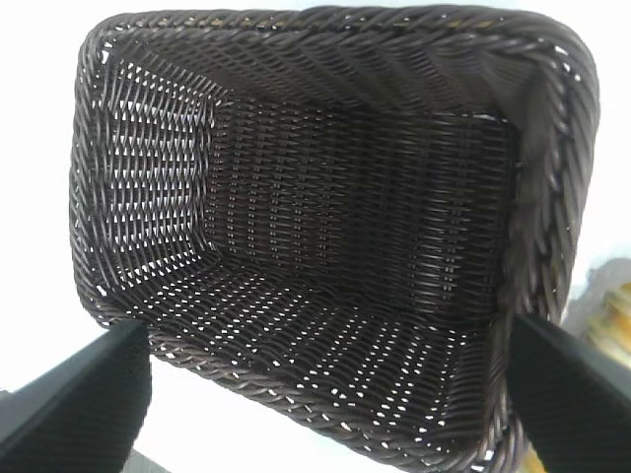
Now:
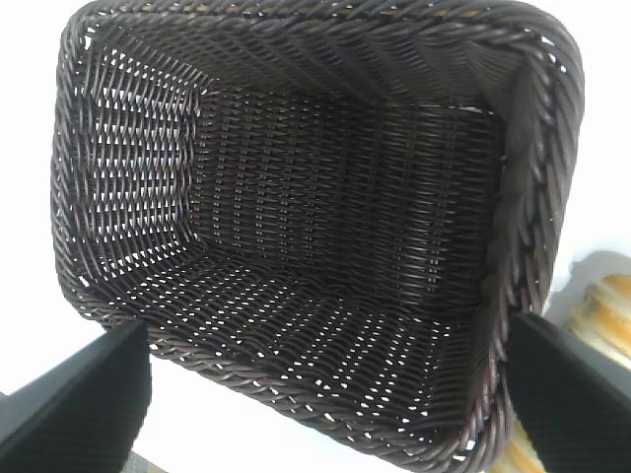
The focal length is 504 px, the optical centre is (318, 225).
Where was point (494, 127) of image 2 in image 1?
[508, 135]
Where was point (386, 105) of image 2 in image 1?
[400, 114]
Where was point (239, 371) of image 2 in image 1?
[255, 379]
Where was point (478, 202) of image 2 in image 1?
[493, 210]
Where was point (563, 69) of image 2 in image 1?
[577, 78]
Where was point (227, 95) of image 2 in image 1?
[241, 105]
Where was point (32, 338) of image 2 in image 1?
[50, 347]
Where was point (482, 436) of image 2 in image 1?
[501, 446]
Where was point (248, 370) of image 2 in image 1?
[264, 378]
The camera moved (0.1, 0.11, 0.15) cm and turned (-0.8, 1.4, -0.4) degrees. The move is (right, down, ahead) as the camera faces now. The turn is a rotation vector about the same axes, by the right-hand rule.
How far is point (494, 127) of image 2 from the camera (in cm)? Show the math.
Same point in image 1: (508, 135)
Lens distortion: small
With the camera's turn undone = (508, 135) rotated by (0.8, -1.4, 0.4) degrees = (495, 130)
Disparity in y = 130 − 127 = 3 px, too small to triangulate
Estimated depth ≈ 29.2 cm
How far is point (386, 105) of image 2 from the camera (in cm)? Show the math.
Same point in image 1: (400, 114)
Lens distortion: small
With the camera's turn undone = (400, 114) rotated by (0.8, -1.4, 0.4) degrees = (388, 108)
Disparity in y = 108 − 105 = 3 px, too small to triangulate
Estimated depth ≈ 31.8 cm
